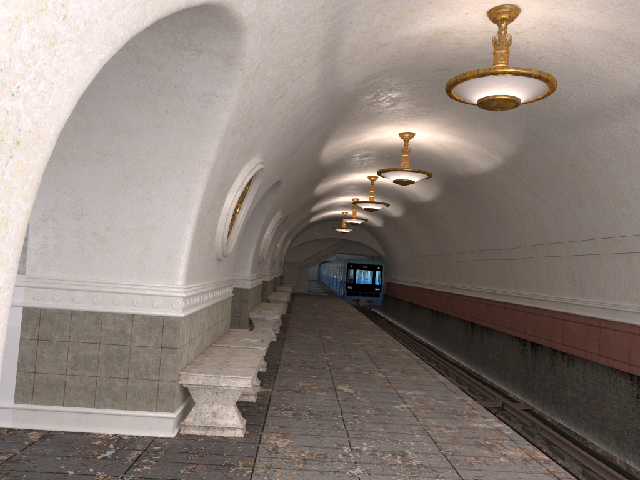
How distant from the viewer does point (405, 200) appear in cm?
1715

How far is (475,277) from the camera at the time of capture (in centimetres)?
1458

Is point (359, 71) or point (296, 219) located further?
point (296, 219)

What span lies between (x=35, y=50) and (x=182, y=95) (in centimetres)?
243

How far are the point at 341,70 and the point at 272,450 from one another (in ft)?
12.5

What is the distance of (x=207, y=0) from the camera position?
2.66m

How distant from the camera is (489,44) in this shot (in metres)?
6.04

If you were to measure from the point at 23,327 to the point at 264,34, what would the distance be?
3.04 meters

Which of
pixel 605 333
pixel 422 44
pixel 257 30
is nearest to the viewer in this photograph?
pixel 257 30

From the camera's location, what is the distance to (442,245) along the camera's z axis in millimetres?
17253

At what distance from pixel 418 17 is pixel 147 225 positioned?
3141 mm

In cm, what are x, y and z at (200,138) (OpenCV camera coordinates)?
(-92, -79, 430)

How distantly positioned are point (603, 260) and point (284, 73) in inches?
242

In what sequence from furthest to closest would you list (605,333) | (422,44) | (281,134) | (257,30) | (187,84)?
(605,333)
(281,134)
(422,44)
(187,84)
(257,30)

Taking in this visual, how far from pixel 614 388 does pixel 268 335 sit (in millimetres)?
5172

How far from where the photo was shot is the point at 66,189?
177 inches

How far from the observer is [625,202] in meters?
7.39

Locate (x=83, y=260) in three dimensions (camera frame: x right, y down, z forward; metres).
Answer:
(-1.95, 0.17, 4.56)

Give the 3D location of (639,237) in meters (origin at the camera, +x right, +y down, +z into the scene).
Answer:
(4.25, -0.03, 7.37)

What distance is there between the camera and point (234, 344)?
21.1ft

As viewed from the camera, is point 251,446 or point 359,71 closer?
point 251,446

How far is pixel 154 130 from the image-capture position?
4.27 m

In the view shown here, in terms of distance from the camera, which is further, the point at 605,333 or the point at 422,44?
the point at 605,333
